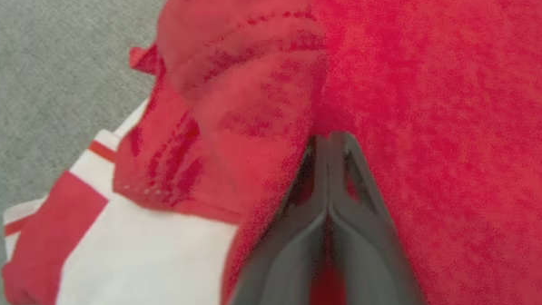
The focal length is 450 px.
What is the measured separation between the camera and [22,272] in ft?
0.484

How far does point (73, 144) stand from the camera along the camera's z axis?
17.3cm

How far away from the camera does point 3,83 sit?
0.203 meters

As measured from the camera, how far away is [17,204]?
167 mm

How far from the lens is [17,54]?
209 mm

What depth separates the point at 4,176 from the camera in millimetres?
180

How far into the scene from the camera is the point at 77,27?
202 mm

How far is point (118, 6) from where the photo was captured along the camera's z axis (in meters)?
0.199

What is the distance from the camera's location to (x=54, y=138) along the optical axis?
0.584ft
